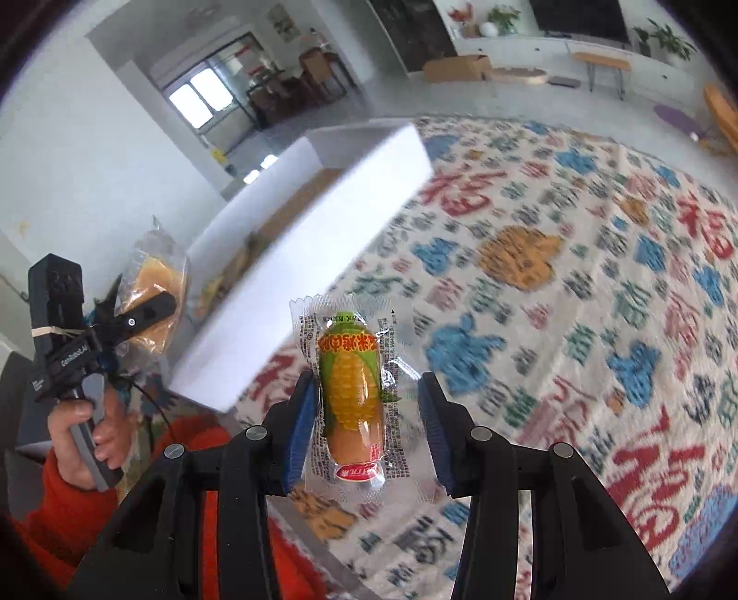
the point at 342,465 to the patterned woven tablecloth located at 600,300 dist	26.8 cm
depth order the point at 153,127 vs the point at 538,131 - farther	the point at 153,127
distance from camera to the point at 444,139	46.8 cm
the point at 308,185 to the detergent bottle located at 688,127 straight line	not found
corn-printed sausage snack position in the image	353,402
